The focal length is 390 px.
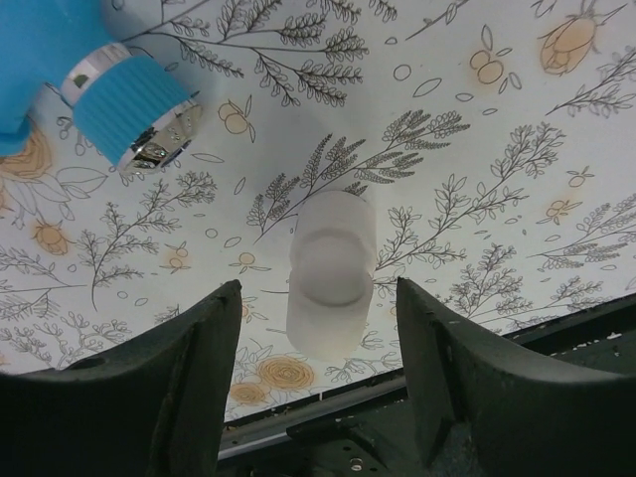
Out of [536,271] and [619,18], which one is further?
[536,271]

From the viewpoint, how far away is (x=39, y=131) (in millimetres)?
170

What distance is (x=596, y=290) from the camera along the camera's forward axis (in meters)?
0.202

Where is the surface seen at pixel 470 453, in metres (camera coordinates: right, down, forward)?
(0.028, 0.041, 0.074)

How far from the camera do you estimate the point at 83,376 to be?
0.211 feet

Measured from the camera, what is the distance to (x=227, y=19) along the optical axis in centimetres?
13.8

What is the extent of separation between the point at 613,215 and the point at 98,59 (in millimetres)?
215

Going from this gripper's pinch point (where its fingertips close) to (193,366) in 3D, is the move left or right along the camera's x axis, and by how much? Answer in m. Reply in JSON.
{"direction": "left", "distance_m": 0.029}

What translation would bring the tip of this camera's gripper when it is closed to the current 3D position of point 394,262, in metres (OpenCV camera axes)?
(0.038, -0.008, 0.051)

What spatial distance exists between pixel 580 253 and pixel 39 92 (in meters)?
0.254

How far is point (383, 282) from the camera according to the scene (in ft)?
0.685

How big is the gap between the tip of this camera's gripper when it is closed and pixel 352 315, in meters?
0.016

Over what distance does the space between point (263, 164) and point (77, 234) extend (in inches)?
4.44

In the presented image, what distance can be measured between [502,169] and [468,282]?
6.6 centimetres

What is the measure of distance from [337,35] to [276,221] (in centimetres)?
8.7

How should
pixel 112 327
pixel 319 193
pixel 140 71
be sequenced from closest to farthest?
pixel 140 71
pixel 319 193
pixel 112 327

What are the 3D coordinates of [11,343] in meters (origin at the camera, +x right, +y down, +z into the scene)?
(-0.217, 0.072, 0.267)

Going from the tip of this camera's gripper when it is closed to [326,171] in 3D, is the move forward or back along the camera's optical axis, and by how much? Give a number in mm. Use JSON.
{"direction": "forward", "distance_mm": 23}

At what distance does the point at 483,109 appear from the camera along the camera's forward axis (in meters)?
0.151

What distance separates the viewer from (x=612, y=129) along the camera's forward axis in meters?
0.152

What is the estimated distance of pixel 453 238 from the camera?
18.8 centimetres

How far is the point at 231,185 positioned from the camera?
179 mm

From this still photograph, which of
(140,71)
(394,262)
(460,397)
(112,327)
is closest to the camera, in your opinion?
(460,397)

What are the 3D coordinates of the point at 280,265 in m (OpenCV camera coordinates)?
(-0.023, 0.014, 0.207)

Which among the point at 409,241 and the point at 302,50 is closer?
the point at 302,50

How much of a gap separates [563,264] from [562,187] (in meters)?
0.046

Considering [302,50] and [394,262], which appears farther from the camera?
[394,262]
